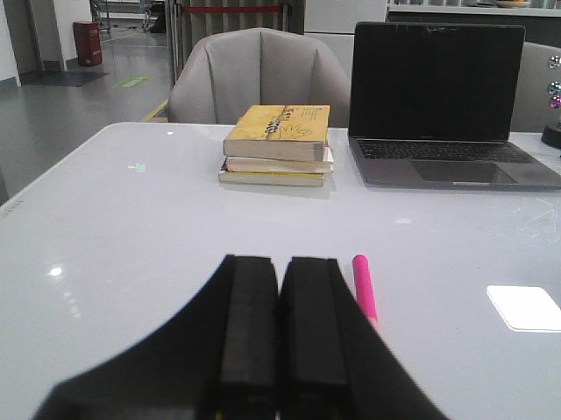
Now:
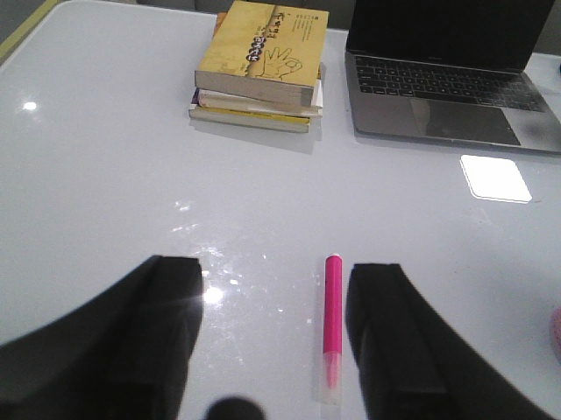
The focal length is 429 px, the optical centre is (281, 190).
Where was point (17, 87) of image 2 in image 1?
[73, 172]
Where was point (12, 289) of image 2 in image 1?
[66, 294]
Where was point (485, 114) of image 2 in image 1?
[479, 166]
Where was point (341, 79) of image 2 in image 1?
[347, 154]
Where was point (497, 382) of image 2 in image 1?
on the gripper
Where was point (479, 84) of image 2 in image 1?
[469, 150]
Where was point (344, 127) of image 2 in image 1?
[355, 182]
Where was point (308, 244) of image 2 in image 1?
[335, 255]
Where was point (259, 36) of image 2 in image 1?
[274, 120]
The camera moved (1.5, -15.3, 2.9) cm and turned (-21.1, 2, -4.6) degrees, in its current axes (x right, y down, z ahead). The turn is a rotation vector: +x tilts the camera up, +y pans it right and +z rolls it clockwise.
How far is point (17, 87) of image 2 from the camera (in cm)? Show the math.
Match in image 1: (73, 172)
Lens distortion: small
Corrected for the turn = (73, 172) rotated by (21.1, -2, 4.6) degrees = (42, -19)
Parallax in y = -19 - 87 = -106 px
Pixels from centre = -19 - 190 = -209 px
Depth = (focal length · move down - pixels from centre · move ahead) / parallax = (429 · (-15.3) - (-209) · 2.9) / (-106) = (-6563.7 - (-606.1)) / (-106) = -5957.6 / (-106) = 56.2 cm
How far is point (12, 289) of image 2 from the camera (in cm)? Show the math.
Match in image 1: (66, 294)
Lens distortion: small
Corrected for the turn = (66, 294) rotated by (21.1, -2, 4.6) degrees = (48, 116)
Parallax in y = 116 - 289 = -173 px
Pixels from centre = 116 - 190 = -74 px
Depth = (focal length · move down - pixels from centre · move ahead) / parallax = (429 · (-15.3) - (-74) · 2.9) / (-173) = (-6563.7 - (-214.6)) / (-173) = -6349.1 / (-173) = 36.7 cm
